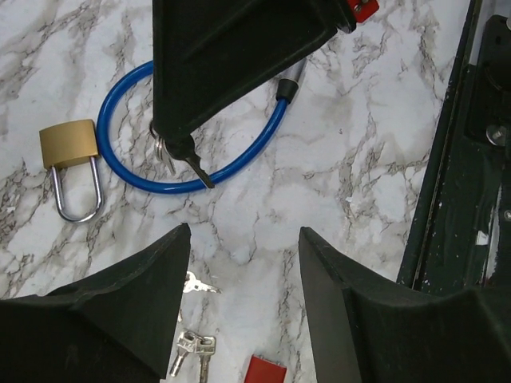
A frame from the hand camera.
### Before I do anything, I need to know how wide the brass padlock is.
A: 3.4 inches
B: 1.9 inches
B: 1.9 inches

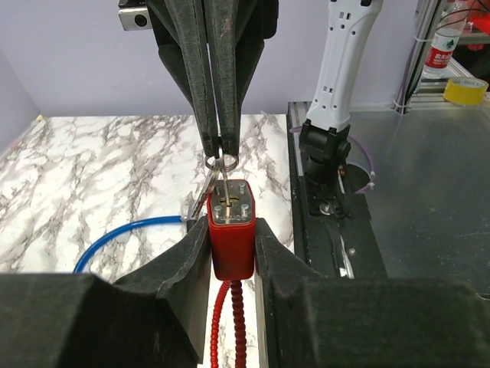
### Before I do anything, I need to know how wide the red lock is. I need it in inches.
0.7 inches

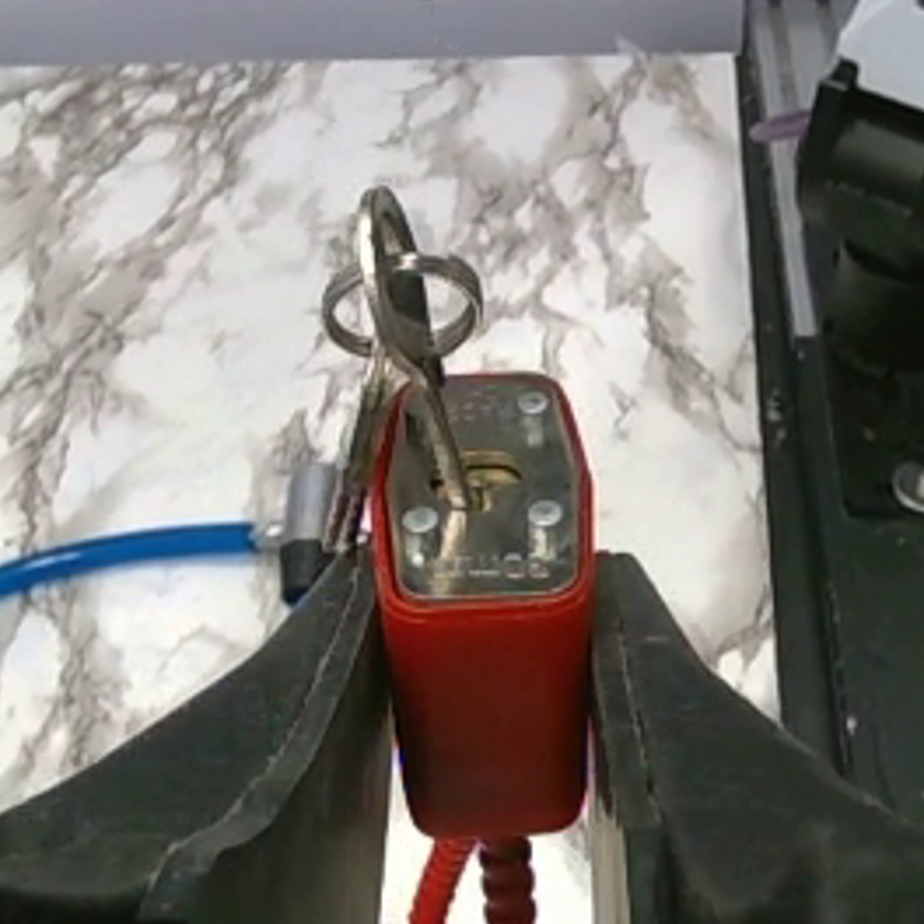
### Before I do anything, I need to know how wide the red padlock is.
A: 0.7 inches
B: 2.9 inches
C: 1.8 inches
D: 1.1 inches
A: 0.7 inches

